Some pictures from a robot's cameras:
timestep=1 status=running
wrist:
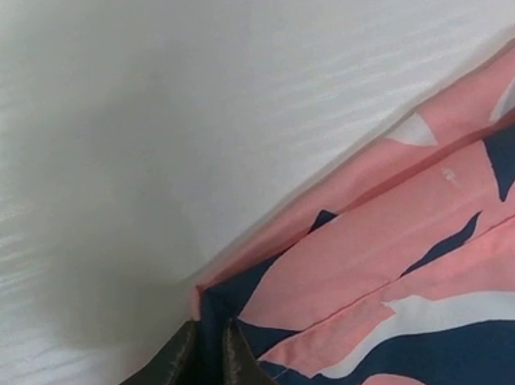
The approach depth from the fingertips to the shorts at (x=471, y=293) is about 0.012 metres.
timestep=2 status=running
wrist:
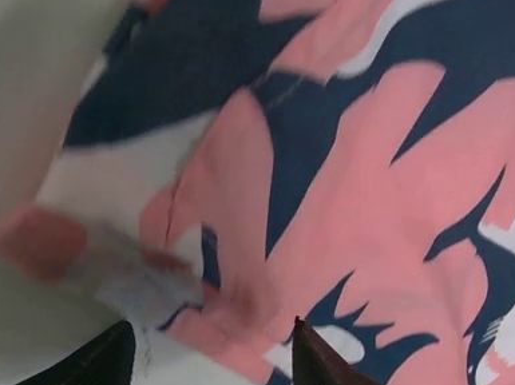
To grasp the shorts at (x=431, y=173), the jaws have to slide right.
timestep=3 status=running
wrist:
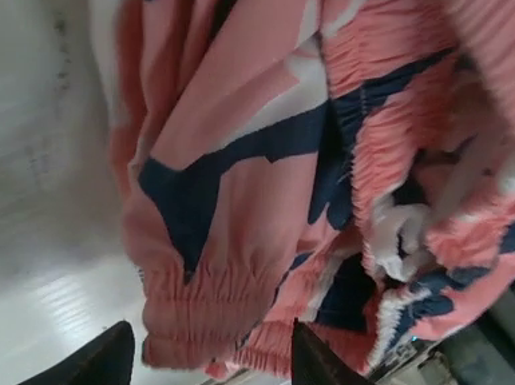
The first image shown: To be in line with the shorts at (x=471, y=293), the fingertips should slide 0.078 metres right.
